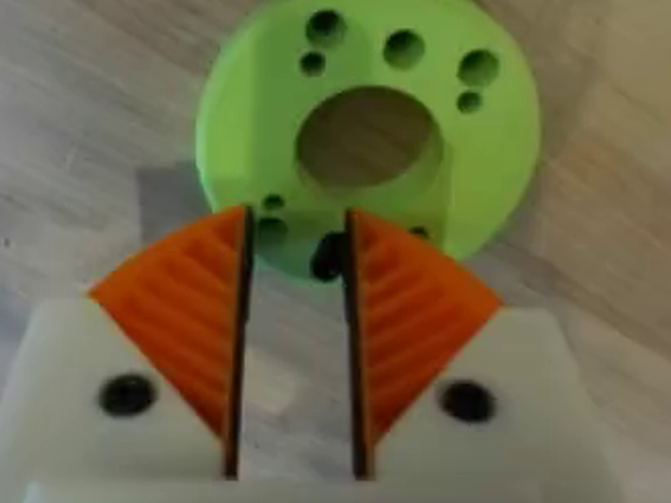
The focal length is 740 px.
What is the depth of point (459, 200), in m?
0.214
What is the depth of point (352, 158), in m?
0.218
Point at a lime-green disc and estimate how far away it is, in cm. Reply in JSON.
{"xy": [429, 75], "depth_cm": 20.0}
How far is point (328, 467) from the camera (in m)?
0.271
